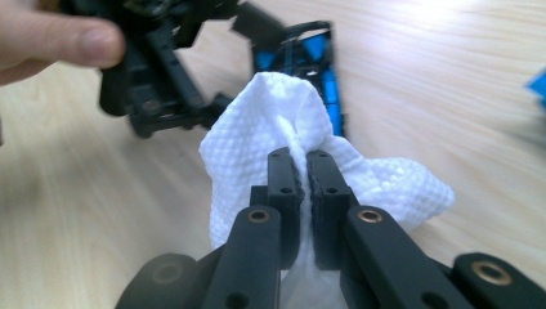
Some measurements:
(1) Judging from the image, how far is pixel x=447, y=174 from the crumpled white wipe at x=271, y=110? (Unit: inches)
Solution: Just about 4.6 in.
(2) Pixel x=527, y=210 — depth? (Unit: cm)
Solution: Looks like 13.1 cm.
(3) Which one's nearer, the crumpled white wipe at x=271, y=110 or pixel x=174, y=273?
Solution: Pixel x=174, y=273 is in front.
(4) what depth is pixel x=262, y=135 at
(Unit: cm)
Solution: Somewhere near 9.4 cm.
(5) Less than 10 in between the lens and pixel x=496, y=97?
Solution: yes
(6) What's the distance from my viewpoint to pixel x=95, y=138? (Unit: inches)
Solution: 10.0 in, roughly.
